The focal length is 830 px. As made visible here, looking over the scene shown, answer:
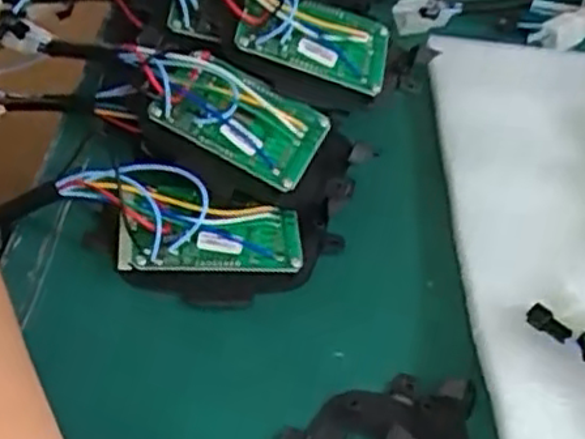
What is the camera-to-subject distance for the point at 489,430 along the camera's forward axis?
32.6cm

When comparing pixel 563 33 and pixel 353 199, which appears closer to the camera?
pixel 353 199

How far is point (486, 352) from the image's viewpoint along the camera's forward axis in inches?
13.54

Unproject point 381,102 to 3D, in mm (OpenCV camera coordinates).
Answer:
(44, -58, 417)

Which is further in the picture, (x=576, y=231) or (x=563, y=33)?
(x=563, y=33)

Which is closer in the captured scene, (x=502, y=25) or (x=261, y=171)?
(x=261, y=171)

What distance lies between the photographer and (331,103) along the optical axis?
1.328ft

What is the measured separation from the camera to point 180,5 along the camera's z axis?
416mm

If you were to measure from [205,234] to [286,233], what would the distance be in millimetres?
37

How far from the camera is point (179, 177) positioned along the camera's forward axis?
37.1cm

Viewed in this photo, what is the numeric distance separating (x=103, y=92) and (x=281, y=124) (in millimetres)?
98

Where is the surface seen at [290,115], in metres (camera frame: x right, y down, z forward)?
(-0.001, -0.049, 0.393)

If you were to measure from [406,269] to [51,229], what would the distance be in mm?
163

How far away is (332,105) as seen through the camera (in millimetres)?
405

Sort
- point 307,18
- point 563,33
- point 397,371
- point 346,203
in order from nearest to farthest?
1. point 397,371
2. point 346,203
3. point 307,18
4. point 563,33

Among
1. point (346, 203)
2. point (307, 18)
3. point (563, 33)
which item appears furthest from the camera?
point (563, 33)

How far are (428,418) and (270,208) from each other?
0.384 feet

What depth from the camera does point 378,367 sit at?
348mm

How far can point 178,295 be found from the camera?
0.360 m

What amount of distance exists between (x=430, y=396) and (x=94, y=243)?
160 mm

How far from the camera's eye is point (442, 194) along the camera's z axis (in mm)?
403

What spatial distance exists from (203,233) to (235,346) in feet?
0.182

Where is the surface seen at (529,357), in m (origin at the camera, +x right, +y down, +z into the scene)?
(0.094, 0.055, 0.340)
